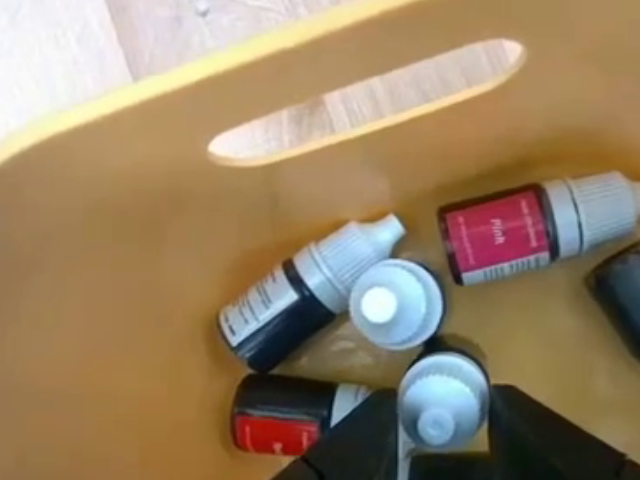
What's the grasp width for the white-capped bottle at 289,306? 17 mm
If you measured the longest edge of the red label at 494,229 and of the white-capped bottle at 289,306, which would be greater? the white-capped bottle
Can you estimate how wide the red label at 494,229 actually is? 14 mm
